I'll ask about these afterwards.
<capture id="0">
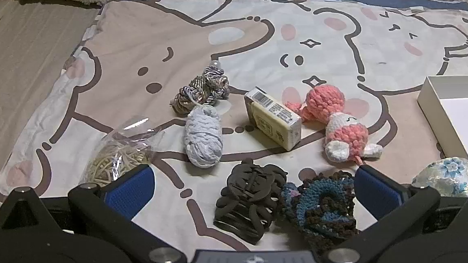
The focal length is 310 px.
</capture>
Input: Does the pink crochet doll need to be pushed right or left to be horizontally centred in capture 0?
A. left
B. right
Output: A
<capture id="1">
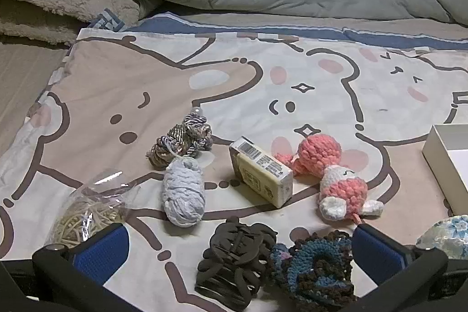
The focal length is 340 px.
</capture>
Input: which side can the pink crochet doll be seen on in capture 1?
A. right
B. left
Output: A
